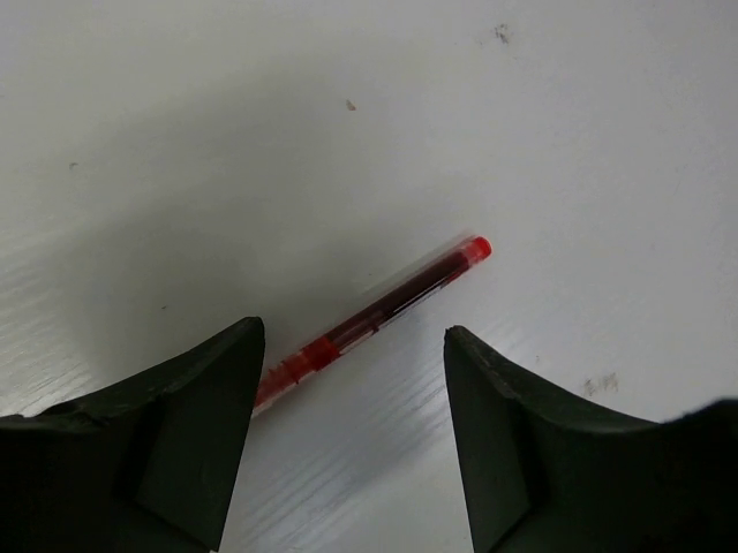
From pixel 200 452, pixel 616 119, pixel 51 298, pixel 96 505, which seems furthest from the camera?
pixel 616 119

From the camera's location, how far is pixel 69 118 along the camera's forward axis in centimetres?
13.0

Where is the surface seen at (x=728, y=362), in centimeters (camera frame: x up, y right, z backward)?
(-4.7, 20.8, -25.9)

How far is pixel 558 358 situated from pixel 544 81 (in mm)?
126

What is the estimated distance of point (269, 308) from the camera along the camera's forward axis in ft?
0.506

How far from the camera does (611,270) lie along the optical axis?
0.220 m

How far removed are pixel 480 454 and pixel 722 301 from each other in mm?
239

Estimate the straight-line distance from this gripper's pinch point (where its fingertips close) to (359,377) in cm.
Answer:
2.7

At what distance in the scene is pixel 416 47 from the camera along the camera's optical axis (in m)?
0.176

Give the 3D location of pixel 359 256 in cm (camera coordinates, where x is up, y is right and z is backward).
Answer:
(0.9, -0.4, -16.7)

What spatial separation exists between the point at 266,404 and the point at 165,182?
0.261ft

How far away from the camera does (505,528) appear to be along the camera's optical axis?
81mm

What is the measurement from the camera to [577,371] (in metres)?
0.212

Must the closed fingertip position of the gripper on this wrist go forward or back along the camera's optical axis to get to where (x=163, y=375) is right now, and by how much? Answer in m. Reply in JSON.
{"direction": "back", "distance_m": 0.055}

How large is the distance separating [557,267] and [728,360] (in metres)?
0.142

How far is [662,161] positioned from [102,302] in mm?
263

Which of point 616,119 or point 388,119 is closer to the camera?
point 388,119

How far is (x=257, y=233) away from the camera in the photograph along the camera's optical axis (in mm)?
152

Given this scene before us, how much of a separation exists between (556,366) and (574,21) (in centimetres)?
16.1

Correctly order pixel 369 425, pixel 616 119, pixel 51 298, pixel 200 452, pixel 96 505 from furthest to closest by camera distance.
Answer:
pixel 616 119
pixel 369 425
pixel 51 298
pixel 200 452
pixel 96 505

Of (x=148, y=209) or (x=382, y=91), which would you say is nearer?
(x=148, y=209)

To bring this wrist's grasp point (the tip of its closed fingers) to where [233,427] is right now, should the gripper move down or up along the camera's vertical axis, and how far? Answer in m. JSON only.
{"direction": "down", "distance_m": 0.023}

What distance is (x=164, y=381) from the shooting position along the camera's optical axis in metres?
0.091

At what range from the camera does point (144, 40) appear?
138 millimetres

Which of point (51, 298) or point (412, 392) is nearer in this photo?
point (51, 298)

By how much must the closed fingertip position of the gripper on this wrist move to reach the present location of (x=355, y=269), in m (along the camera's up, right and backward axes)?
(0.021, 0.001, -0.017)

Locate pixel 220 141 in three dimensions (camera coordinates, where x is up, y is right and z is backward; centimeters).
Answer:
(4.6, -4.8, -14.7)
